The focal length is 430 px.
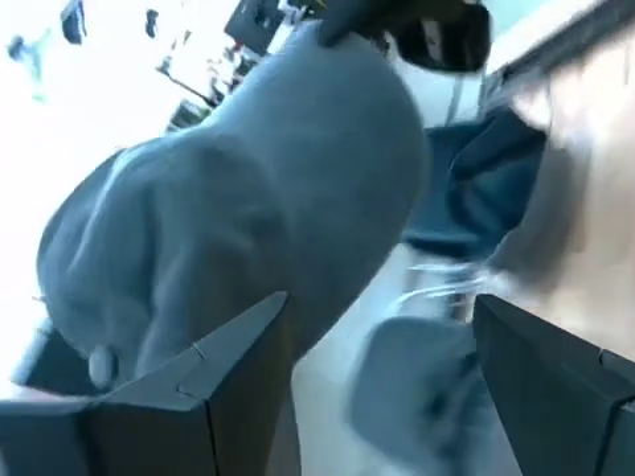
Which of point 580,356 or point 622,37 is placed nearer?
point 580,356

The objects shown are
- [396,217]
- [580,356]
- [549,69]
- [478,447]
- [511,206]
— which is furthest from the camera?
[549,69]

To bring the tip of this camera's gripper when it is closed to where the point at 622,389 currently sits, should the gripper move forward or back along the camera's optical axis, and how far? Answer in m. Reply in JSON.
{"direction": "back", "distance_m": 0.050}

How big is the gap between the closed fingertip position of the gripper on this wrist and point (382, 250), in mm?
93

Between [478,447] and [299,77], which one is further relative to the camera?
[478,447]

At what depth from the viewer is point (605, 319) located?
0.415m

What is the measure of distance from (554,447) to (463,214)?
484 millimetres

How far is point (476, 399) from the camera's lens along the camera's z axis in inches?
17.60

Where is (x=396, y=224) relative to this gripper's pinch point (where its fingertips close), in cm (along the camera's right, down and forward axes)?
(1.8, -2.7, 9.3)

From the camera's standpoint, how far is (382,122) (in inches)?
8.00

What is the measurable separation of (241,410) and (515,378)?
0.053 m

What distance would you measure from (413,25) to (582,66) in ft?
1.896

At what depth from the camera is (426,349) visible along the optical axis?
1.547 feet

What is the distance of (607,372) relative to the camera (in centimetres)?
6.3

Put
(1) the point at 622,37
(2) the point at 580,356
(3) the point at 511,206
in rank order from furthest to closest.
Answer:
(1) the point at 622,37 > (3) the point at 511,206 > (2) the point at 580,356

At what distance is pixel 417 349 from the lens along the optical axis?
18.73 inches

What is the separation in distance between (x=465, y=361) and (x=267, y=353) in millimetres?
425

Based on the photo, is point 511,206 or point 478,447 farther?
point 511,206

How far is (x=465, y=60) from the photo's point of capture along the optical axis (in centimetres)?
25.1

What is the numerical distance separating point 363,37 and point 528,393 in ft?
0.624

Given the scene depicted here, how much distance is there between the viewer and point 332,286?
19.4 cm

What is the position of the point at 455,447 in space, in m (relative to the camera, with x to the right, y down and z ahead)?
(0.144, 0.218, 0.431)

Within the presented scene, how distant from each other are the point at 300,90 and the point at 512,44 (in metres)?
0.818

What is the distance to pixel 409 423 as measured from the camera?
450 millimetres

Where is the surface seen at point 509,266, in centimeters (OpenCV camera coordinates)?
(22.0, 3.2, 47.1)

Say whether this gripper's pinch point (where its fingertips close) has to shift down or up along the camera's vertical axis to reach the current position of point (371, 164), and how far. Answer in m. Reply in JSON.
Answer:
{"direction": "up", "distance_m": 0.055}

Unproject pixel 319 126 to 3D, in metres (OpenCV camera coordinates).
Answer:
(0.001, -0.053, 0.205)
